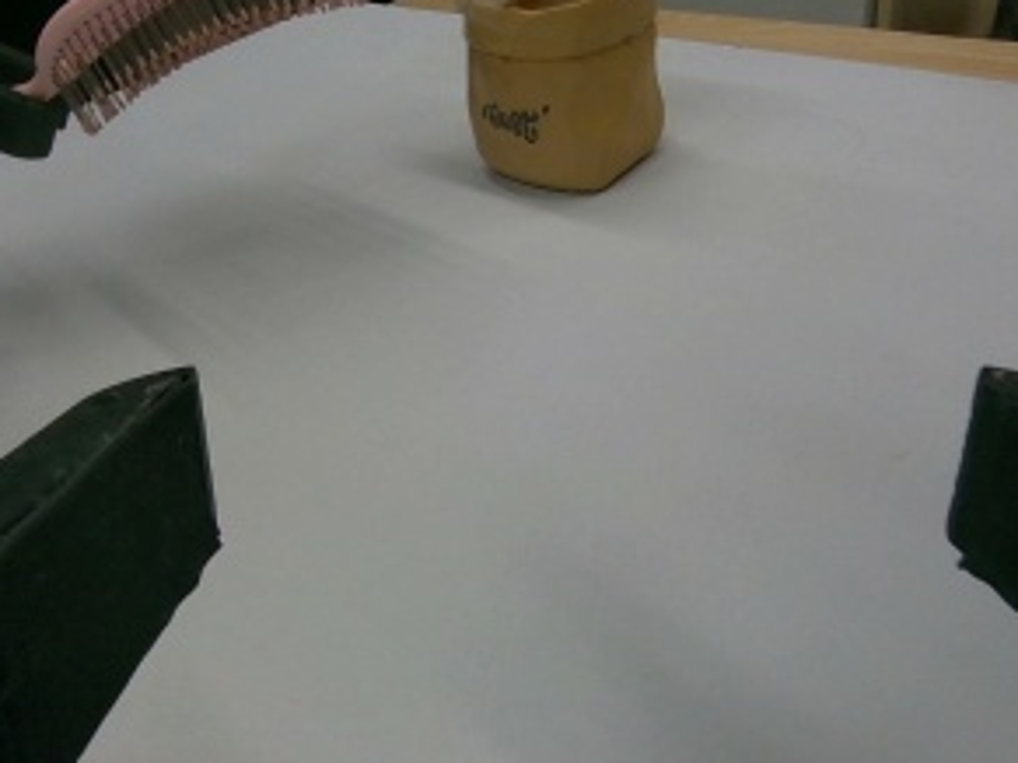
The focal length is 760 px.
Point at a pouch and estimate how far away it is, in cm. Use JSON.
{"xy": [564, 75], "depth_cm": 28.4}
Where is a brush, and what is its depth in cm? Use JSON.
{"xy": [190, 1], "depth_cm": 26.6}
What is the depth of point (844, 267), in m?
0.251
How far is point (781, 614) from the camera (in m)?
0.163
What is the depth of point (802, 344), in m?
0.226
